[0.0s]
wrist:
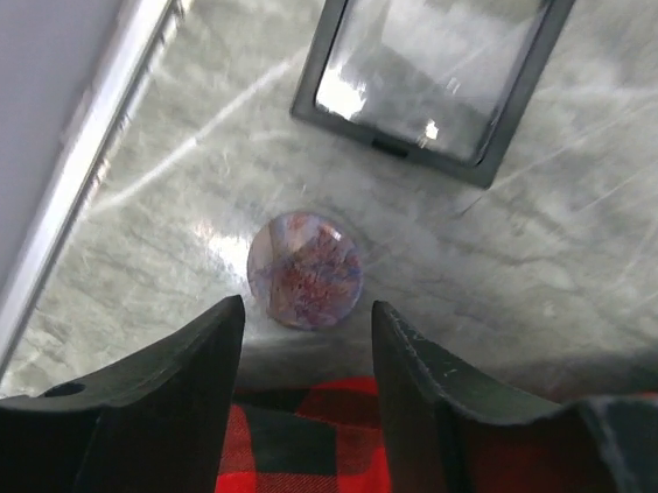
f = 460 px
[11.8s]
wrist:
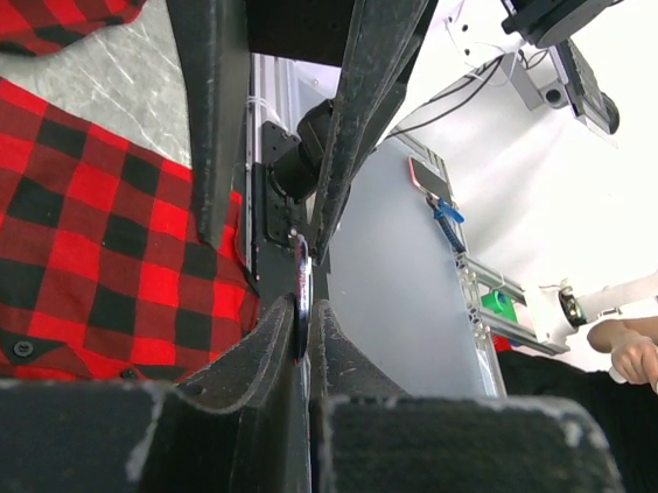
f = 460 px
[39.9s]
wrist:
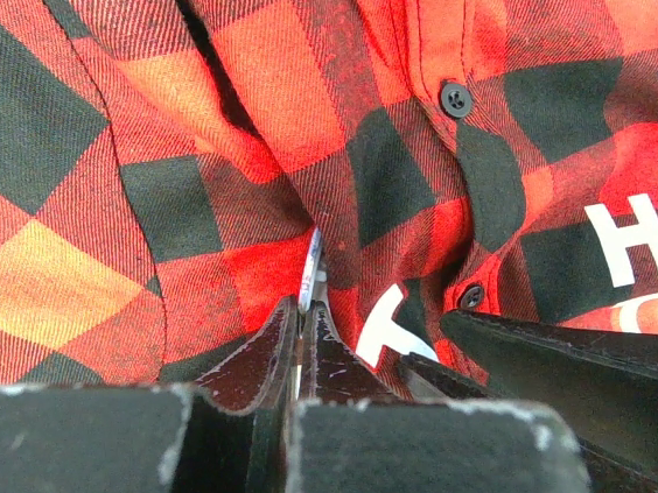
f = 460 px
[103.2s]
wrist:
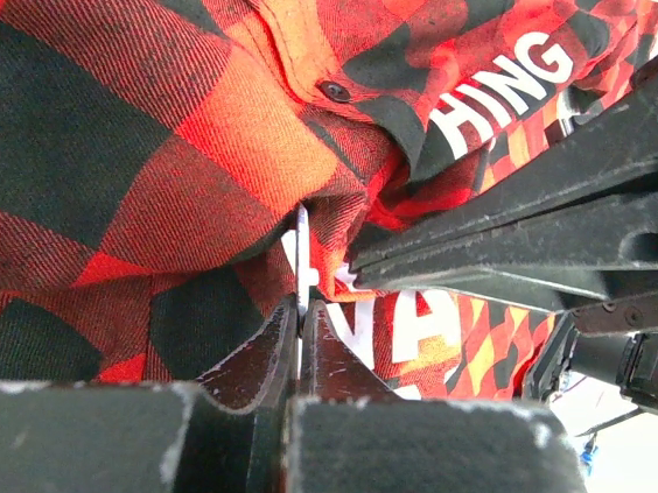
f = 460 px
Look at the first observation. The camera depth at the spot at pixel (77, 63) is 184 mm.
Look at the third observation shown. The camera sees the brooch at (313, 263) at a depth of 129 mm.
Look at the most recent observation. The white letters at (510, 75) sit 253 mm from the camera.
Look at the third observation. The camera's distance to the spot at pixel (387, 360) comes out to 149 mm.
